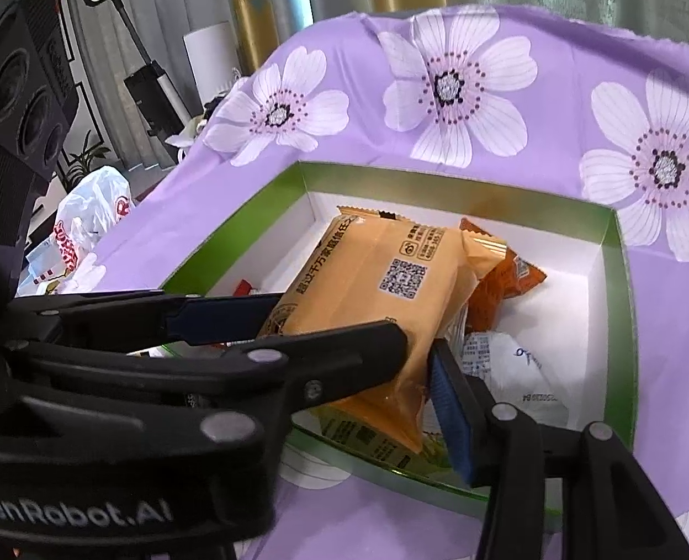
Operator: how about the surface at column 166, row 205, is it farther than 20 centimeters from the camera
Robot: Yes.
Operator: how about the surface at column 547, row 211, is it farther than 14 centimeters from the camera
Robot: Yes.
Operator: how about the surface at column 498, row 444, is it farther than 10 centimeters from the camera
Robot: No.
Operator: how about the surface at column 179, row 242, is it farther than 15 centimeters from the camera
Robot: Yes.
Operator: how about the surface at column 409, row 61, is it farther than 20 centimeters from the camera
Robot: Yes.
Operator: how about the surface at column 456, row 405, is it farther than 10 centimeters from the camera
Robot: No.
